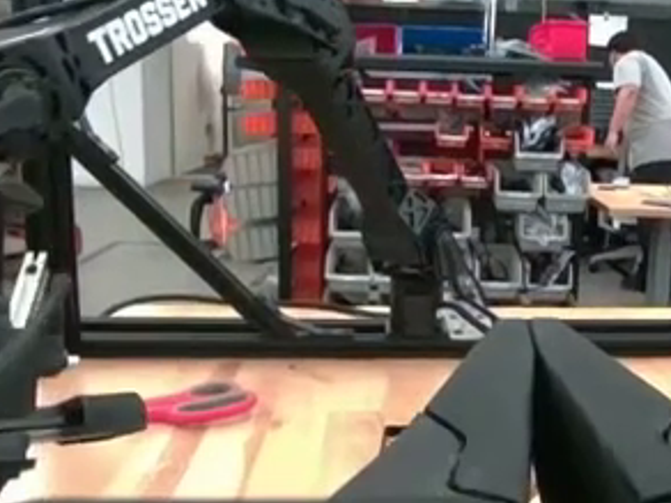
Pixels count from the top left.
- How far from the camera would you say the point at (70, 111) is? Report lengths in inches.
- 16.6 in.
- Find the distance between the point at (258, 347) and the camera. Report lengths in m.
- 0.770 m.
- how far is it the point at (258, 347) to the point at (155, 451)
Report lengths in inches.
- 8.0 in.
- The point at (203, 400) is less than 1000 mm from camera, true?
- Yes.
